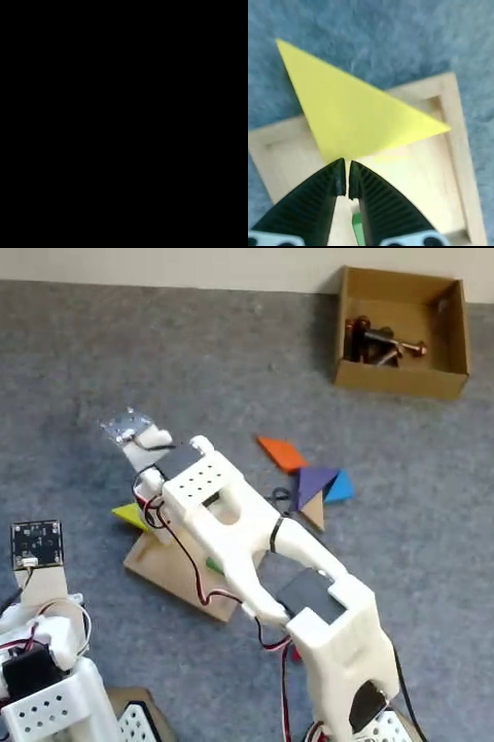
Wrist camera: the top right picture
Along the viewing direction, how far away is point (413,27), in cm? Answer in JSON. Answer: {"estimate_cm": 12.3}
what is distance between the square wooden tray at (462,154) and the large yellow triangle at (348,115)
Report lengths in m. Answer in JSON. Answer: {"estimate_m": 0.069}
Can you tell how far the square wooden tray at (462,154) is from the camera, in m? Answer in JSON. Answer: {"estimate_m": 0.135}
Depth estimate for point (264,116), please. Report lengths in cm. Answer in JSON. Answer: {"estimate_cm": 13.4}
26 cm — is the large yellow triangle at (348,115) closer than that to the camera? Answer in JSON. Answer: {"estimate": true}
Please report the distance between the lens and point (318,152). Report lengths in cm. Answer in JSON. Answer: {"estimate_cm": 14.0}
